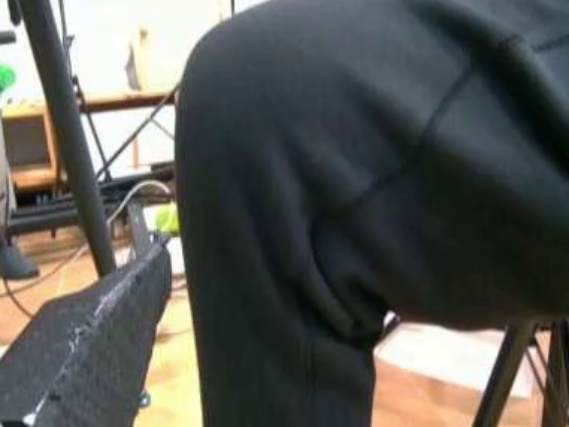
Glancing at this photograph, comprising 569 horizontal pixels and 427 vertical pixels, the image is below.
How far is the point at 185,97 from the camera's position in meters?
0.32

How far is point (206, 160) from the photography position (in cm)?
31.6

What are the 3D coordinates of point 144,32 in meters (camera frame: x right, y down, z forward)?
(-0.602, -0.583, 2.176)

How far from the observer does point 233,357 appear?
0.34 m

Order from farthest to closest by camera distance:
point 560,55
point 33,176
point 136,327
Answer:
point 33,176 > point 560,55 > point 136,327

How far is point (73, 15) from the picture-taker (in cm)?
231.3

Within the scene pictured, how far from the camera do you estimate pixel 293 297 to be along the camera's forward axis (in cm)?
32.4

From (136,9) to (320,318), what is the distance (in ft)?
6.73

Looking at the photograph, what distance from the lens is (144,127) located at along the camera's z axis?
220.1 cm

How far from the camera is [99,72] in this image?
7.752 feet

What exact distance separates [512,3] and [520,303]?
0.507 ft

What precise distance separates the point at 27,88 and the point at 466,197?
7.852 ft

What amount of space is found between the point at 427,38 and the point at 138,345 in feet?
0.82

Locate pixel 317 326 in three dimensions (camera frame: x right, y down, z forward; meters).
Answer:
(0.023, 0.059, 0.334)

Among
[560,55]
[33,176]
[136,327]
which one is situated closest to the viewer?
[136,327]

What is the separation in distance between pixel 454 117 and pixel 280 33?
11.3cm

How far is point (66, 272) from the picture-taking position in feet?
5.58

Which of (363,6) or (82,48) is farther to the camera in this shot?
(82,48)

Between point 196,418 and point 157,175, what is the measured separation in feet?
4.22

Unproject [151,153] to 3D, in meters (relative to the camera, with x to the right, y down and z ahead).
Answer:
(-0.603, -0.203, 2.278)

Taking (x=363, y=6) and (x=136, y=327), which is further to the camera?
(x=363, y=6)

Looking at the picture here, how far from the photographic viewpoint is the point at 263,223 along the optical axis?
310mm

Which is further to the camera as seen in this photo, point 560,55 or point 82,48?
point 82,48
